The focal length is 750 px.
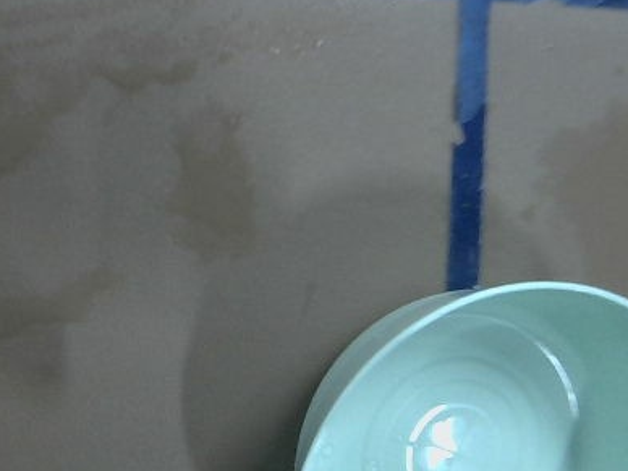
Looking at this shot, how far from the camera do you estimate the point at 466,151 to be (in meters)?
0.218

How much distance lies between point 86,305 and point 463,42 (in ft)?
0.416

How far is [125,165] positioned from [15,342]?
2.09 inches

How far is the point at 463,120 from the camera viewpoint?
216mm

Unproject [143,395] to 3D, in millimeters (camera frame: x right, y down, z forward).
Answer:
(-46, 43, 206)

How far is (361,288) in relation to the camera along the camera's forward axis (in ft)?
0.709

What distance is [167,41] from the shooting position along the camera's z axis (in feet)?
0.638

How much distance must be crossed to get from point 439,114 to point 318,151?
0.037 m

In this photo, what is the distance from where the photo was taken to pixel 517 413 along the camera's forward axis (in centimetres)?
22.8

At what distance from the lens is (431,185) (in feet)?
0.711

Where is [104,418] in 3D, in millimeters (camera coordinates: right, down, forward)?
(-56, 48, 205)

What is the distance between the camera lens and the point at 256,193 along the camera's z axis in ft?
0.674

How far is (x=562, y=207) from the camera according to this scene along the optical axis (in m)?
0.227

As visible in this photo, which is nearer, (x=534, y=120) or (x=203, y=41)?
(x=203, y=41)

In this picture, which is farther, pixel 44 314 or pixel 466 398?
pixel 466 398

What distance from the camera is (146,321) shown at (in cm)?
20.3

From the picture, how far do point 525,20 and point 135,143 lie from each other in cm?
11.7

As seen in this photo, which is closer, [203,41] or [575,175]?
[203,41]

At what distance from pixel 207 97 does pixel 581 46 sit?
113 mm

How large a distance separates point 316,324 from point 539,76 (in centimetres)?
9.8

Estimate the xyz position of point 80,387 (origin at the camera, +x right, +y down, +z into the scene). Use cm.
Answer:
(-6.1, 4.0, 20.2)
